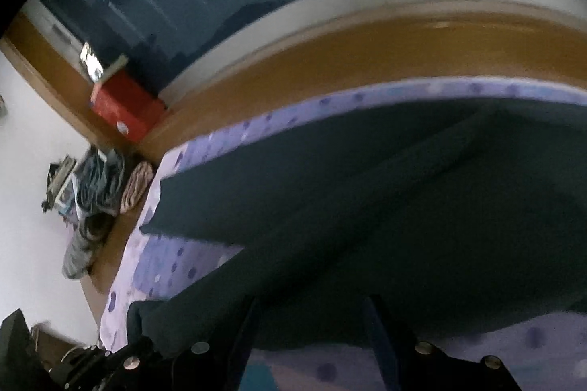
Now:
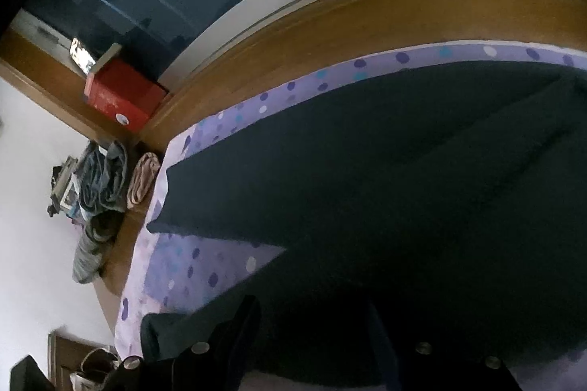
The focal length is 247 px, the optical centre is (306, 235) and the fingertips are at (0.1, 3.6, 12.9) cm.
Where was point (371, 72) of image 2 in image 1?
[333, 108]
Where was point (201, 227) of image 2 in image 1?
[187, 230]
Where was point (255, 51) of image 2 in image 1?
[245, 79]
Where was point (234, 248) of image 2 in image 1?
[211, 248]
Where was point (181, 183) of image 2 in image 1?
[172, 193]
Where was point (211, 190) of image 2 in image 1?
[196, 202]
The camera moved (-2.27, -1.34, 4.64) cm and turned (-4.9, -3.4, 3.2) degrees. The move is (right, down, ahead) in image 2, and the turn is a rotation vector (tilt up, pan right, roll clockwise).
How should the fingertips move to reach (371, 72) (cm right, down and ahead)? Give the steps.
Match in image 1: (333, 108)
Lens distortion: too large to triangulate
Depth ~ 16.7 cm
Right of the camera ~ 5.4 cm
Down from the camera ~ -13.5 cm
Offset = (right, down, depth) - fingertips = (5.4, -13.5, 16.7) - (0.1, 3.6, 12.9) = (5.3, -17.1, 3.8) cm
Between the fingers? no
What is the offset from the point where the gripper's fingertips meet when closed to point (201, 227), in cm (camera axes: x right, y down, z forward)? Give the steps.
Match in image 1: (187, 230)
Lens distortion: too large to triangulate
Depth ~ 22.9 cm
Right of the camera ~ -10.3 cm
Down from the camera ~ -0.8 cm
Offset = (right, down, depth) - fingertips = (-10.3, -0.8, 22.9) - (0.1, 3.6, 12.9) = (-10.4, -4.4, 10.0) cm
Between the fingers? no
